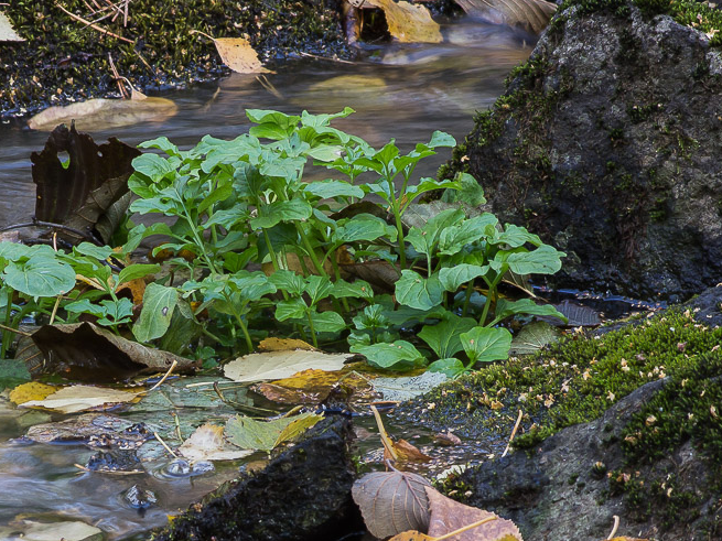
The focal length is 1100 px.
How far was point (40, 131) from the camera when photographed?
5.91 meters

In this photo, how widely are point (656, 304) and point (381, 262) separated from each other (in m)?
0.93

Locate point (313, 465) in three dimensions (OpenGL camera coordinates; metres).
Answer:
(-0.10, -0.40, -2.22)

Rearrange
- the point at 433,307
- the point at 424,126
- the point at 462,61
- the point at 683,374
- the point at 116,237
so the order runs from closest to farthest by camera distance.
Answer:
the point at 683,374, the point at 433,307, the point at 116,237, the point at 424,126, the point at 462,61

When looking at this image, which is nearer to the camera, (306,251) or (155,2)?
(306,251)

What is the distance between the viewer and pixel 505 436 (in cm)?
258

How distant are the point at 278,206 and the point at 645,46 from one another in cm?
142

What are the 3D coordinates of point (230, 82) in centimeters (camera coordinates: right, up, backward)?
(-78, 113, -659)

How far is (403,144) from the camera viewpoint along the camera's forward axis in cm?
553

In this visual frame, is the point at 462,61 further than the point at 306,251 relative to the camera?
Yes

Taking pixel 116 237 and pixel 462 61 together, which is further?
pixel 462 61

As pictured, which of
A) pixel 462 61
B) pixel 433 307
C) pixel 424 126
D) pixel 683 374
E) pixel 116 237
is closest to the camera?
pixel 683 374

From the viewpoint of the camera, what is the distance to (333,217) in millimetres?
3816

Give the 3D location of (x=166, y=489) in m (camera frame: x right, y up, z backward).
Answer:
(-0.47, -0.53, -2.63)

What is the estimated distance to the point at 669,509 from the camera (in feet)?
6.46

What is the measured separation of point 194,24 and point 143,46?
0.37 meters

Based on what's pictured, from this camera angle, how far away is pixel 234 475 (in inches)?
106

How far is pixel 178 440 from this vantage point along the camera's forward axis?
2.85 metres

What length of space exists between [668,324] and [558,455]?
0.55 meters

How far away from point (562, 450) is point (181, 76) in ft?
15.9

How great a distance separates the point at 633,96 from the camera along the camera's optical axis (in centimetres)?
376

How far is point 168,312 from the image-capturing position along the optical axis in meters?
3.18

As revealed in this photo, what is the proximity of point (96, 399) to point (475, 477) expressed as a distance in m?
1.23
